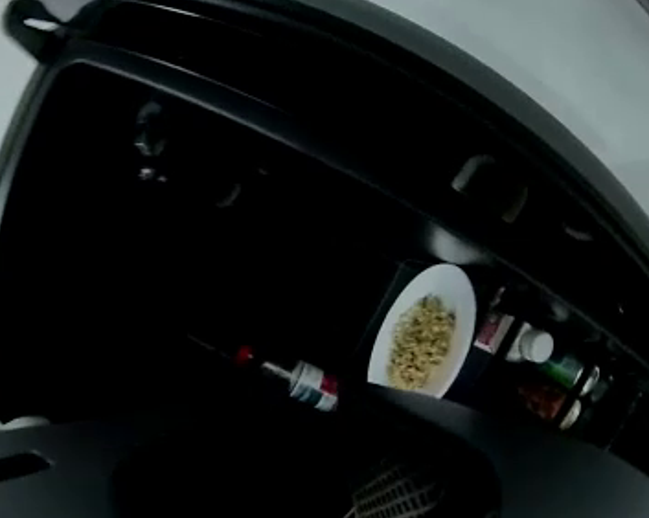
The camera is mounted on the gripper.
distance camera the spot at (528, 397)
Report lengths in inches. 16.5 inches
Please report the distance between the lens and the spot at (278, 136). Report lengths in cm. 13.1 centimetres
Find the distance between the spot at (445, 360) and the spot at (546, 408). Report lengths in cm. 37.9 centimetres
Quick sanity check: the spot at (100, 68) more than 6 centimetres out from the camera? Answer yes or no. yes
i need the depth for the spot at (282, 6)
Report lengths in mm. 66 millimetres
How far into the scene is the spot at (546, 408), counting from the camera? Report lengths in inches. 14.7 inches
